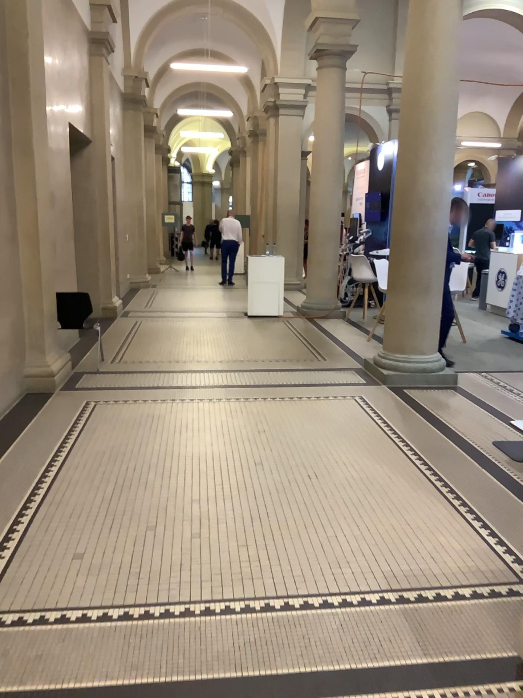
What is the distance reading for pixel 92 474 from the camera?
3.49 meters

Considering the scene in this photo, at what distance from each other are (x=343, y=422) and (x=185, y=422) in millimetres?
1211

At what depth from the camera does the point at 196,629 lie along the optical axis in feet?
7.23

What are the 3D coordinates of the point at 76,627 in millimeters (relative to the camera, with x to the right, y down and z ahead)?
(-695, 1077, 2201)

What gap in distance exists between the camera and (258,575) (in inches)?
100

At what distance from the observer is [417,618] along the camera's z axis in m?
2.28

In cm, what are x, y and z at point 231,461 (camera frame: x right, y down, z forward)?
(-18, 76, 373)

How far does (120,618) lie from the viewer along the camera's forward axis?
88.6 inches

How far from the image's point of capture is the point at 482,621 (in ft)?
7.43

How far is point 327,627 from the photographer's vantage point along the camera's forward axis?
7.31 feet

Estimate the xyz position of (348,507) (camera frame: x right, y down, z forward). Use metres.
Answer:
(0.48, 0.90, 3.15)

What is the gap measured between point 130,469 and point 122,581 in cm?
114

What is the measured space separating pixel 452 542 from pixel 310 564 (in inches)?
28.8

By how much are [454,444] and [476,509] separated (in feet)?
3.18

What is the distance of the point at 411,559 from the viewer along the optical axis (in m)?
2.68

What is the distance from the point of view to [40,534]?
2.83 metres
